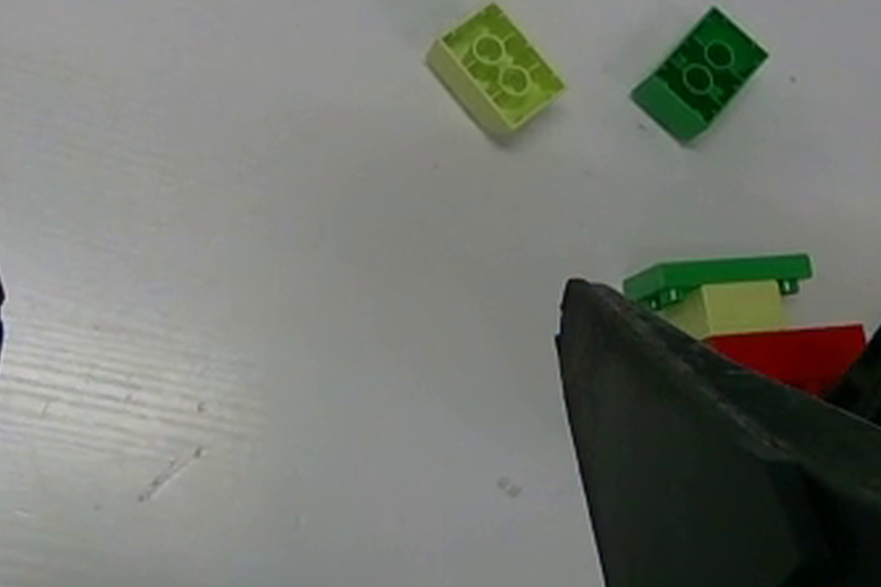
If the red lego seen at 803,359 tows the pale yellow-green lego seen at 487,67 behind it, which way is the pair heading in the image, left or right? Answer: right
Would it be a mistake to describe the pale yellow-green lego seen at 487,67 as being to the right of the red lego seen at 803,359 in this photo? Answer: yes
